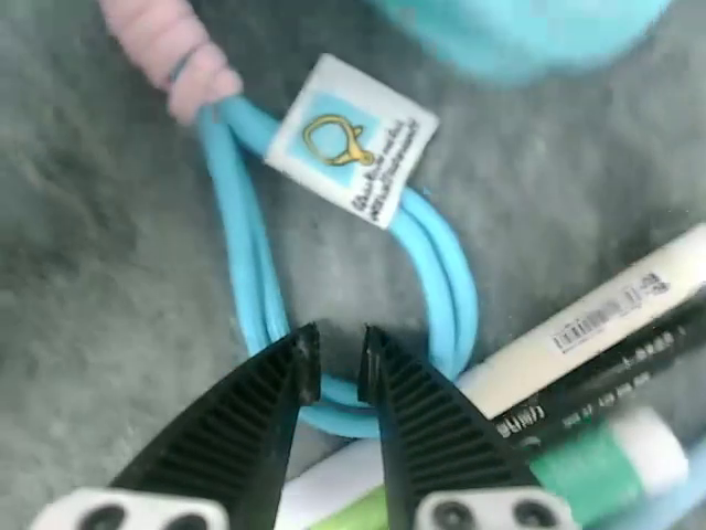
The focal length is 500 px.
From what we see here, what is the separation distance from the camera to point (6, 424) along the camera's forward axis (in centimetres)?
11.8

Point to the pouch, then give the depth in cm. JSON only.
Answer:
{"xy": [519, 33], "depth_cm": 10.5}

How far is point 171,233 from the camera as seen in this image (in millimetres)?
112

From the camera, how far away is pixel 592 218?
12.0 centimetres

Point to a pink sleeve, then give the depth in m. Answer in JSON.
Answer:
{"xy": [166, 44], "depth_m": 0.099}

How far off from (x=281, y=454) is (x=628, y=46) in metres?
0.116

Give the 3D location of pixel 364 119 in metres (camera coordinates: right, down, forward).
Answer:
(0.000, -0.032, 0.108)

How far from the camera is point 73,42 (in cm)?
10.2

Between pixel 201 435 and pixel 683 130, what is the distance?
12.5cm

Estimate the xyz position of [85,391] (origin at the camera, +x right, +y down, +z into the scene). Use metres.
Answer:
(-0.066, 0.030, 0.118)

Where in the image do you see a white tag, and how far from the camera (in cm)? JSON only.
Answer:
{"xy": [354, 149], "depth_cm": 10.8}

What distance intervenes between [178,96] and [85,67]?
2.0 cm

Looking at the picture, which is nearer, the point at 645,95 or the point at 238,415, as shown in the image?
the point at 238,415

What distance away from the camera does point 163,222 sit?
11.1 centimetres

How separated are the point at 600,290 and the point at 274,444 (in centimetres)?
8.4

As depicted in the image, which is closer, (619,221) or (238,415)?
(238,415)

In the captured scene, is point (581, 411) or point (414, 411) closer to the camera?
point (414, 411)

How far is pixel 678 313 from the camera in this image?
0.408 ft

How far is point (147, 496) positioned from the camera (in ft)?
0.233

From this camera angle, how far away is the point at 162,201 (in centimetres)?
11.0
